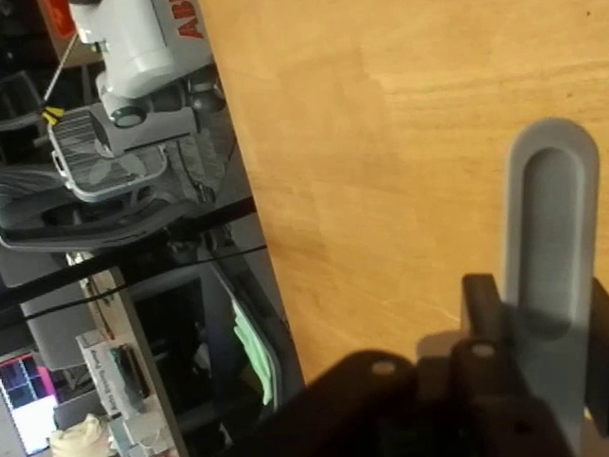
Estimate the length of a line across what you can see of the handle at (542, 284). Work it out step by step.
Physical span ≈ 1.9 cm
Edge pixels: (504, 283), (592, 286)
Span in pixels = sqrt((592 - 504)^2 + (286 - 283)^2) = 88 px
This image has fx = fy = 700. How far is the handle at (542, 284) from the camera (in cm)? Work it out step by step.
Distance from the camera = focal length * physical span / span in pixels = 700 * 1.9 / 88 = 15.1 cm
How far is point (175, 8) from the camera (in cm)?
164.4
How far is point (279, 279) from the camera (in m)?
0.729
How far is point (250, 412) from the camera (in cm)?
263.0
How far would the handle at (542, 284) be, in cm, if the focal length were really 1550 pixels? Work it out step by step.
Distance from the camera = focal length * physical span / span in pixels = 1550 * 1.9 / 88 = 33.5 cm
